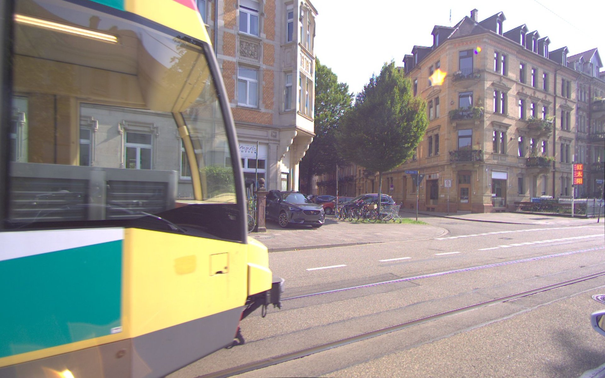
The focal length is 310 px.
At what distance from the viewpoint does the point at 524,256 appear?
26.9 feet

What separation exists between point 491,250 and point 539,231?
7895mm

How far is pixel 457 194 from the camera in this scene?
29048mm

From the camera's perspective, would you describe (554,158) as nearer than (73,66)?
No

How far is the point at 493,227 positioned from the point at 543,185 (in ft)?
80.2

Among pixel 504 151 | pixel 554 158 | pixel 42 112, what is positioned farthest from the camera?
pixel 554 158

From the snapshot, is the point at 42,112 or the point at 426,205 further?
the point at 426,205

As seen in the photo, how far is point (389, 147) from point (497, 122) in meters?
18.7

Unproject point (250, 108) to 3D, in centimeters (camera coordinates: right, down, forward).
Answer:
(-64, -94, 366)

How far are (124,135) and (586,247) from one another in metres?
12.9

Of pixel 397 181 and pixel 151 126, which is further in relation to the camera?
pixel 397 181

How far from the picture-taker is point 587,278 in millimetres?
6056

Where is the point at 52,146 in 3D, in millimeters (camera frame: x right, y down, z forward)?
(-1354, -230, 1666)

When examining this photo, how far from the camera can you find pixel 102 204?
1.77 metres

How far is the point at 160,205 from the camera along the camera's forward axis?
212 centimetres

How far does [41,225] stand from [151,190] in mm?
590

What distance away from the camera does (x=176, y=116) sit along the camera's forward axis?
409cm

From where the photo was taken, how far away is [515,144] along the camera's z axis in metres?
32.0

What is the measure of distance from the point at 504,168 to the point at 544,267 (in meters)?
27.1

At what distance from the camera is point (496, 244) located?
10173 millimetres

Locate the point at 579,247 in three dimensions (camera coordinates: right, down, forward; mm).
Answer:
(8792, 1718, 9945)

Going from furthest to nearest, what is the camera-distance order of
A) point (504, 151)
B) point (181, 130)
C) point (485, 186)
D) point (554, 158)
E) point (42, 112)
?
point (554, 158), point (504, 151), point (485, 186), point (181, 130), point (42, 112)

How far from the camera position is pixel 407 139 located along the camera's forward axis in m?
17.0
